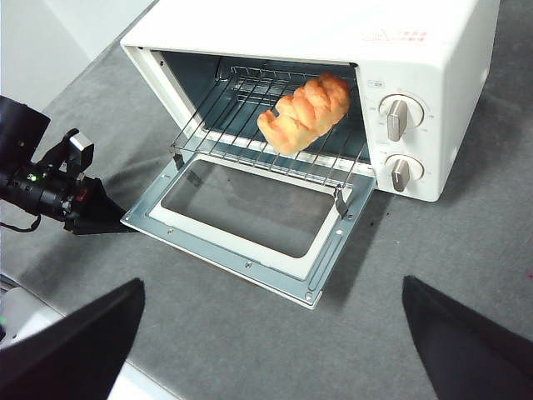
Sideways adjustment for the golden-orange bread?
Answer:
I'd say 1.8 inches right.
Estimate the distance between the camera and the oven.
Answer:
Somewhere near 19.1 inches.
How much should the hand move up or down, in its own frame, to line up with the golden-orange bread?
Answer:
You need 0.8 inches up.
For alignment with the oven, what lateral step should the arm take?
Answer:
My estimate is 0.2 inches left.
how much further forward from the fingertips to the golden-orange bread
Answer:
About 11.9 inches along the axis.
